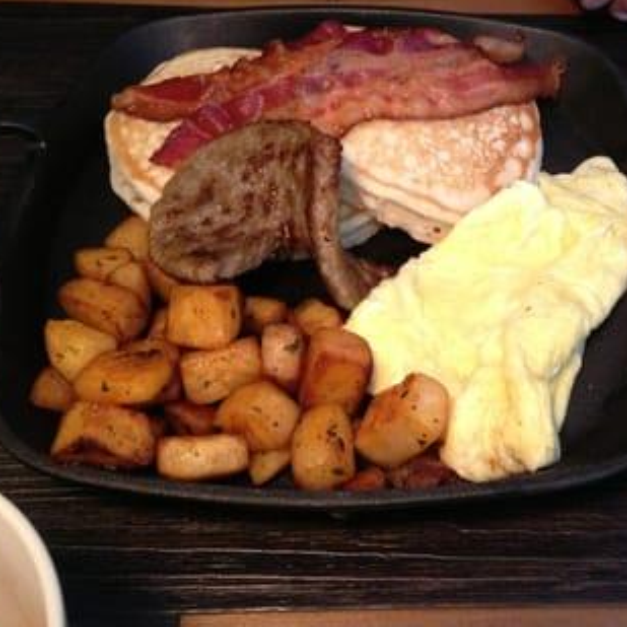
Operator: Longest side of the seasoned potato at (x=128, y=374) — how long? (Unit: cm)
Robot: 4.0 centimetres
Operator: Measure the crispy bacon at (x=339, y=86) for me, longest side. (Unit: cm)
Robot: 18.9 centimetres
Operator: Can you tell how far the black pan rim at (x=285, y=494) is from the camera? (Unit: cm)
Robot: 55.2 centimetres
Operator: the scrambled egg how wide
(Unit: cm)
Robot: 7.5 centimetres
